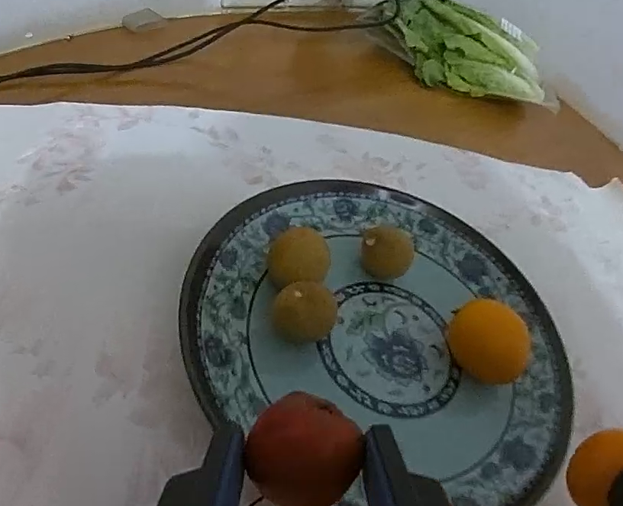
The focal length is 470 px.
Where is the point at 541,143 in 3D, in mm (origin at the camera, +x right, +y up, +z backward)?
(239, 121, -440)

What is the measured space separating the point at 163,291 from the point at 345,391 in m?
0.08

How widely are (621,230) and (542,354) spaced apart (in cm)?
22.3

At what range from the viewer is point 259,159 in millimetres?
266

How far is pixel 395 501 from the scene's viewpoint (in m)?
0.08

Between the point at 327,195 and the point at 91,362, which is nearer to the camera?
the point at 91,362

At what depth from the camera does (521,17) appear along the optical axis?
603mm

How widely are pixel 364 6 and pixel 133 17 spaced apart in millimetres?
316

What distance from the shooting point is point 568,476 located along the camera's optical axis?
5.02 inches

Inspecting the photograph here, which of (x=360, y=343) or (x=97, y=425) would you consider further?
(x=360, y=343)

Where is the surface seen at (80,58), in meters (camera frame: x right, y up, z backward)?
(-0.186, 0.166, -0.329)

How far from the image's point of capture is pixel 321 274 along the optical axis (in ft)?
0.63

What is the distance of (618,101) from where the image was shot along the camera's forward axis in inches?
21.42

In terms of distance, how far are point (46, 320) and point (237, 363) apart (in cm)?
7.9

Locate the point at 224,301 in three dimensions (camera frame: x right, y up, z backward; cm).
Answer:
(-3.4, -1.9, -17.9)

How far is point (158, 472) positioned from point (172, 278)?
0.08 m

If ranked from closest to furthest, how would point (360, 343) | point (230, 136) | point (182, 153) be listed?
1. point (360, 343)
2. point (182, 153)
3. point (230, 136)

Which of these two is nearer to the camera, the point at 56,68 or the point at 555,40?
the point at 56,68

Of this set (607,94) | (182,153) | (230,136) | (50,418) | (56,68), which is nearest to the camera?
(50,418)

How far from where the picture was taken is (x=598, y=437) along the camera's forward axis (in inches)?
4.95

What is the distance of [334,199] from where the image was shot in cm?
23.4

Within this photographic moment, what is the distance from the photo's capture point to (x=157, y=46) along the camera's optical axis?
0.36m

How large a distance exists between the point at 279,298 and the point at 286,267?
0.02 m
